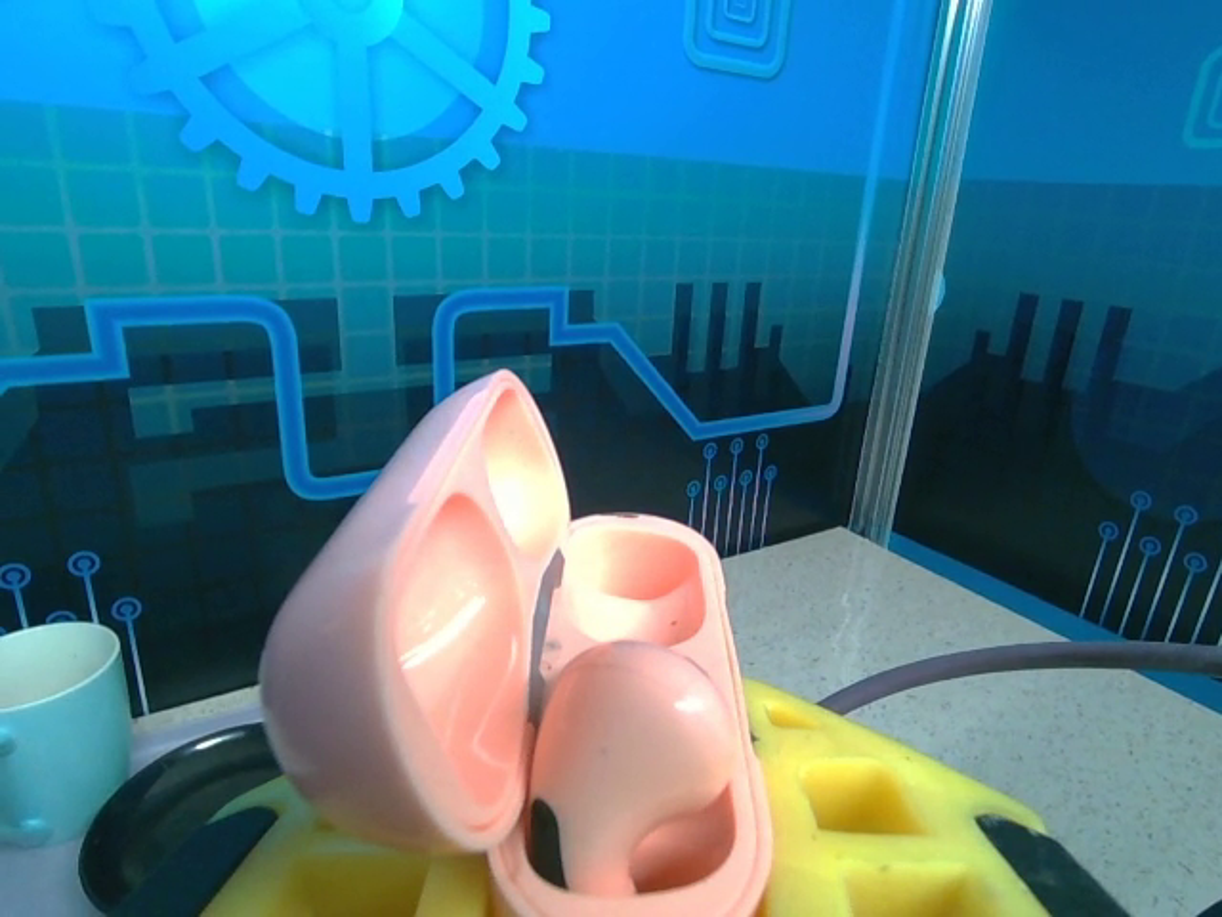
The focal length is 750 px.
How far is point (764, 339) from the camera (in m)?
0.77
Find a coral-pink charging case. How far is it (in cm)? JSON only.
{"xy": [396, 654], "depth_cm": 4.7}
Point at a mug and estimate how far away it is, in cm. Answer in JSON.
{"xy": [65, 715], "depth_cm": 39.4}
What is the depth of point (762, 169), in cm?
69.9
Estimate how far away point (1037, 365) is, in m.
0.75
